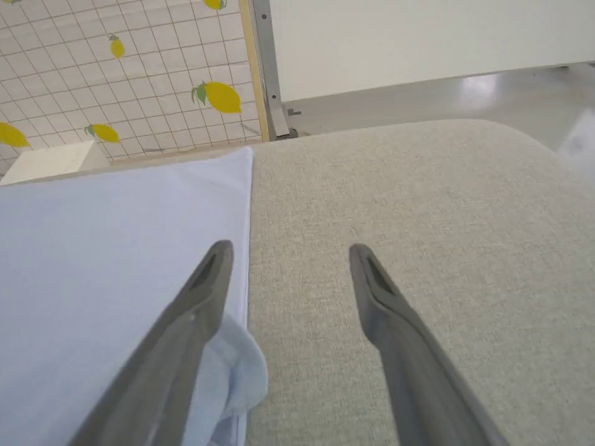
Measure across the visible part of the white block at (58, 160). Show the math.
Real span ~ 24.8 cm
Endpoints: (9, 169), (103, 153)
Apparent span = sqrt((103 - 9)**2 + (169 - 153)**2) = 95 px
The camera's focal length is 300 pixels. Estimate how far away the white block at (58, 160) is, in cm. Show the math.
Depth = focal length * real span / apparent span = 300 * 24.8 / 95 = 78.3 cm
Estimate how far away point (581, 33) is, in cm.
92.0
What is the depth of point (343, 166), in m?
0.30
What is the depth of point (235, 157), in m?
0.33
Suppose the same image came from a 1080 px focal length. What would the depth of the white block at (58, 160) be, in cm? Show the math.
Depth = focal length * real span / apparent span = 1080 * 24.8 / 95 = 281.9 cm
